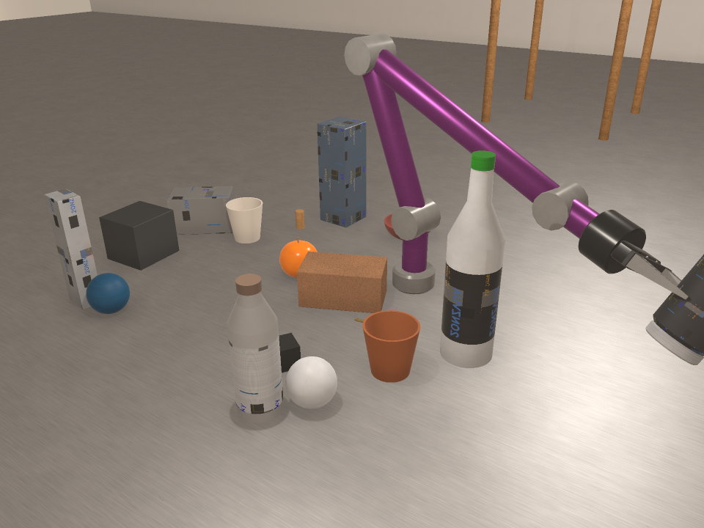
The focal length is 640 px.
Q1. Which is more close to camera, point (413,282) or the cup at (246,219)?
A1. point (413,282)

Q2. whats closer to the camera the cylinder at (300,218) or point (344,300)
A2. point (344,300)

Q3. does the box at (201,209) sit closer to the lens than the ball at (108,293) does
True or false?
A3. false

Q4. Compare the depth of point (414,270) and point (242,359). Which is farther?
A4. point (414,270)

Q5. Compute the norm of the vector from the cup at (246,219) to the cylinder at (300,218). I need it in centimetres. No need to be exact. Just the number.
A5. 13

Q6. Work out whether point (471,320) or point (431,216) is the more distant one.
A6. point (431,216)

